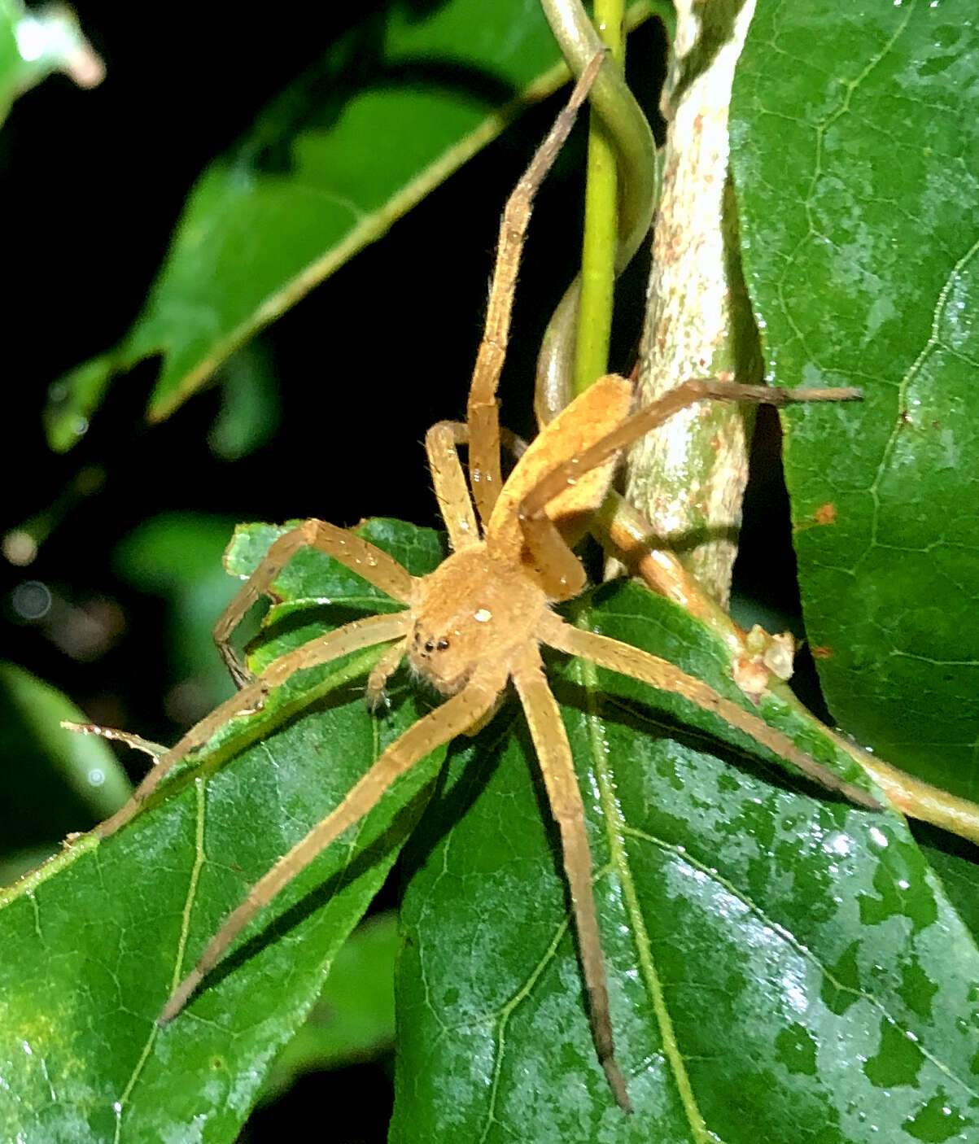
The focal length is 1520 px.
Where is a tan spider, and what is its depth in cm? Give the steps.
Position in the image: (484, 610)
Edge pixels: (172, 1019), (596, 65)
Size in the image = √((596 − 172)² + (1019 − 65)²) = 1044 px
True size ≈ 7.0 cm
Depth = focal length × true size ÷ size in the image = 1520 × 7.0 ÷ 1044 = 10.2 cm
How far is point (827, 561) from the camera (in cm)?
8.9
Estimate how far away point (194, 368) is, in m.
0.107
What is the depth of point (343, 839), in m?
0.093
